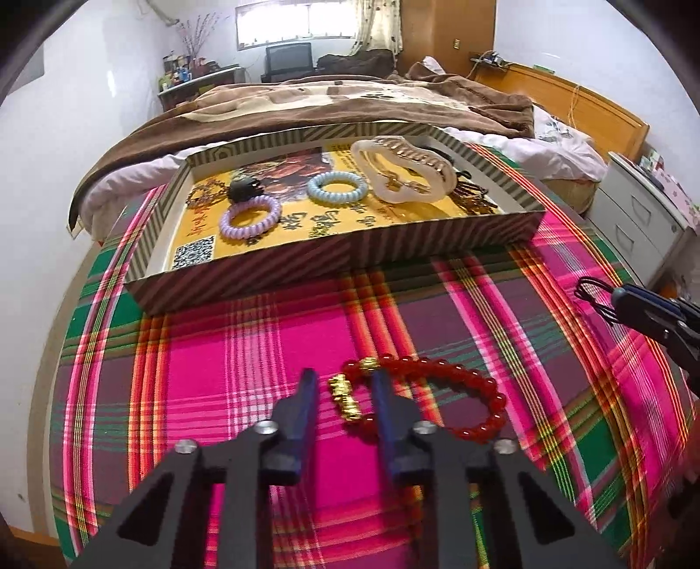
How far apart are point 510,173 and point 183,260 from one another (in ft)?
1.34

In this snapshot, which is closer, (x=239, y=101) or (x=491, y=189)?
(x=491, y=189)

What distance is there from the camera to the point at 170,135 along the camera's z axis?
0.52 meters

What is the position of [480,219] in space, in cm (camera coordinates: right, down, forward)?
(9.0, -5.8, 15.8)

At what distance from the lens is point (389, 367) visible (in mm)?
129

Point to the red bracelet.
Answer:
(438, 394)

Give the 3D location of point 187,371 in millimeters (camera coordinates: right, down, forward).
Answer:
(-90, 37, 130)

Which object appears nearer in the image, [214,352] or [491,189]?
[214,352]

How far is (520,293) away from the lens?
0.16 meters

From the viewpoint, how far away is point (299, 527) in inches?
3.37

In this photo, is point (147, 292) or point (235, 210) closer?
point (147, 292)

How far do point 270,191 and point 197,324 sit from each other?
0.486ft

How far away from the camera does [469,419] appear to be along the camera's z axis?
115 millimetres

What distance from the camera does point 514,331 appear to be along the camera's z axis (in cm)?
14.5

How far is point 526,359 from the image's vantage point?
133 mm

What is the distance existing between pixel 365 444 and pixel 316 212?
173mm

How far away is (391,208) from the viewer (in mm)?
212

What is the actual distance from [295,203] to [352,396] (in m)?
0.17
